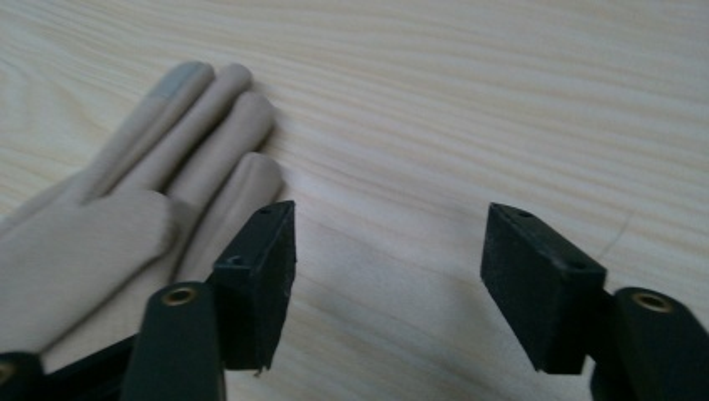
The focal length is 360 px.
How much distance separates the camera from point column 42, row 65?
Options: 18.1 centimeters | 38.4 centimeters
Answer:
18.1 centimeters
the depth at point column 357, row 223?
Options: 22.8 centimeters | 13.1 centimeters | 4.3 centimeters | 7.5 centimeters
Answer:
13.1 centimeters
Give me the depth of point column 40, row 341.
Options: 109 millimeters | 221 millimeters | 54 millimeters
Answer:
109 millimeters
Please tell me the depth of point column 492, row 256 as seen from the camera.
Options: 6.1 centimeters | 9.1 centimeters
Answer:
9.1 centimeters
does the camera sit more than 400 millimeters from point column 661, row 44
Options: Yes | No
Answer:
No
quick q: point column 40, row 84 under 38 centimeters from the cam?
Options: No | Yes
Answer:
Yes
